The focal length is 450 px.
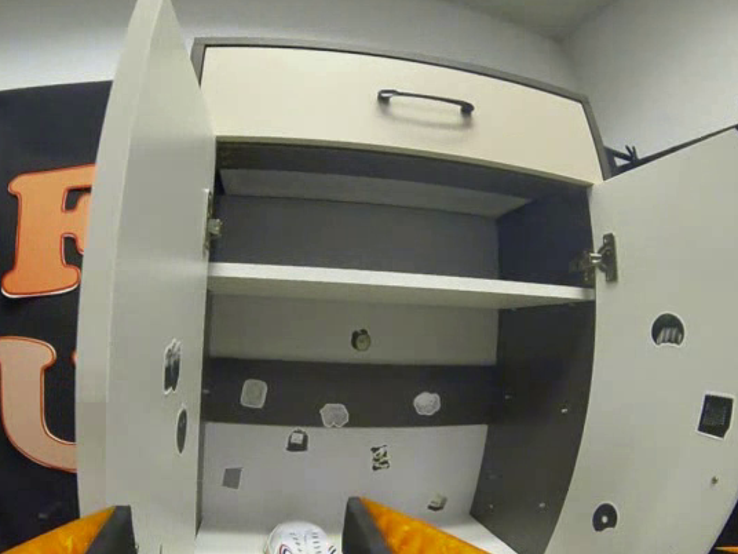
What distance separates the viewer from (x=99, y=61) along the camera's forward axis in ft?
2.719

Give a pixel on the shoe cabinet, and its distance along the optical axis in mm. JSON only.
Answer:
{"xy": [398, 284], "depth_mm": 477}

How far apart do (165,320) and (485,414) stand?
67.0 centimetres

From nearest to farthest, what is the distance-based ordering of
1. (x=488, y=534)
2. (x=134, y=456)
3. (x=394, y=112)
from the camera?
1. (x=134, y=456)
2. (x=394, y=112)
3. (x=488, y=534)

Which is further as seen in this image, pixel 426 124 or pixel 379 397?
pixel 379 397

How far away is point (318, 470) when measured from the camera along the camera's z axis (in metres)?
0.668

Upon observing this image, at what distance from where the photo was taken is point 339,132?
0.457 m

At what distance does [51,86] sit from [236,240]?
26.97 inches

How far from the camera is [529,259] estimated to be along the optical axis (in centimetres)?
69.6

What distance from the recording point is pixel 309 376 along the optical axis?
691 millimetres

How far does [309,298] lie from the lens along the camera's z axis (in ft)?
2.162

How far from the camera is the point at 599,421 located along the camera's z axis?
0.473 metres

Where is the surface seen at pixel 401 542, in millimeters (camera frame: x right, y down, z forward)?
(16, 89, 112)

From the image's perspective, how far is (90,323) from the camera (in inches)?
5.84

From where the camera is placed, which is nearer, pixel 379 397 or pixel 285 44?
pixel 285 44

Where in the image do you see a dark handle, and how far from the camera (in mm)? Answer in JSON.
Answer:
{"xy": [423, 99], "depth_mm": 491}

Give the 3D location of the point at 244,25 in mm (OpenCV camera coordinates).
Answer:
(-319, -909, 1144)

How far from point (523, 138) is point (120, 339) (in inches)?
20.48

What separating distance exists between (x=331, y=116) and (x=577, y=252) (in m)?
0.382
